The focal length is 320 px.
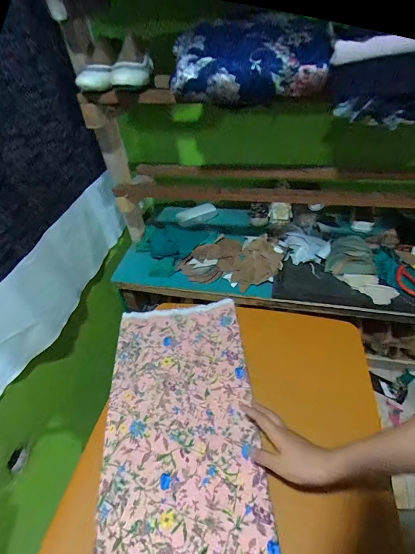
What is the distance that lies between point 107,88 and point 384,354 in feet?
3.90

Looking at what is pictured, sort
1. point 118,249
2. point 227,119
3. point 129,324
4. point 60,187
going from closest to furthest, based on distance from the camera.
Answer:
point 129,324
point 60,187
point 227,119
point 118,249

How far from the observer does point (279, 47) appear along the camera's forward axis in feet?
1.97

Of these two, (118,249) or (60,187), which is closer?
(60,187)

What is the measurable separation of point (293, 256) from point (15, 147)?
2.484ft

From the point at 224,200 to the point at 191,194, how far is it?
0.411 ft

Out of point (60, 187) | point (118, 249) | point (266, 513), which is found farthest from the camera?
point (118, 249)

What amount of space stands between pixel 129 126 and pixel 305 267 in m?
0.73

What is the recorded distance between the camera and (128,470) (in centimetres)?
50.2

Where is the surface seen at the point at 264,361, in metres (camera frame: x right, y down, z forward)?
(0.147, 0.221, 0.821)

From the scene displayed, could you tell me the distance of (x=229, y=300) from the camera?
28.54 inches

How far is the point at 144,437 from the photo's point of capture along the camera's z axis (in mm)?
540

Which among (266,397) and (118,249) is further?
(118,249)

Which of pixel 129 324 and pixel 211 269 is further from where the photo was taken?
pixel 211 269

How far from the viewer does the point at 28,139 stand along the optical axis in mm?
707

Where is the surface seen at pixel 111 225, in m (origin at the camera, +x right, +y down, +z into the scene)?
(-0.318, -0.171, 1.051)

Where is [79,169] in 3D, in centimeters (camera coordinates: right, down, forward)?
(-34.9, -29.5, 86.2)

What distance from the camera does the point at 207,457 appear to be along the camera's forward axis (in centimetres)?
51.0

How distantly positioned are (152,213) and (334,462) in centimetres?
111.7

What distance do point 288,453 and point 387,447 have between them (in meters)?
0.12

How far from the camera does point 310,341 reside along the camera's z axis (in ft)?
2.49

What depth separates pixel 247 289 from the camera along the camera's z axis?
0.92 meters

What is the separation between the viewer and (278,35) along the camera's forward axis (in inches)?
23.41
